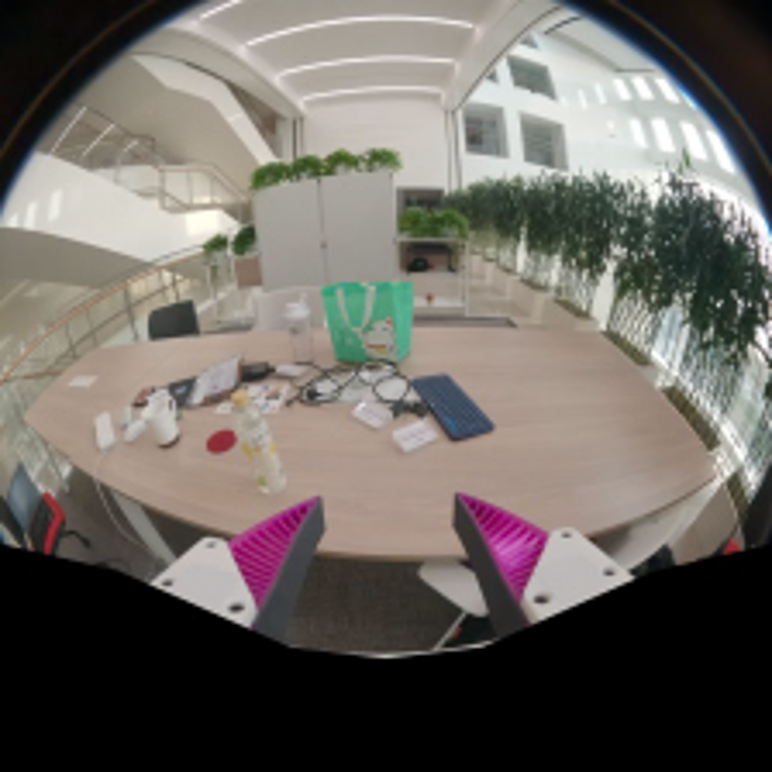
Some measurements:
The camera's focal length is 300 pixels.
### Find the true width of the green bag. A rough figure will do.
About 267 millimeters.

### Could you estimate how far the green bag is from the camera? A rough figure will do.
About 912 millimeters.

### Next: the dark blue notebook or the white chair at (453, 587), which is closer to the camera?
The white chair.

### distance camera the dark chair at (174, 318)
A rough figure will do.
About 1665 millimeters.

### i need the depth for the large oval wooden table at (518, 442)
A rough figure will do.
About 640 millimeters.

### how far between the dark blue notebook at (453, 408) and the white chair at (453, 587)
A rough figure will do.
About 445 millimeters.

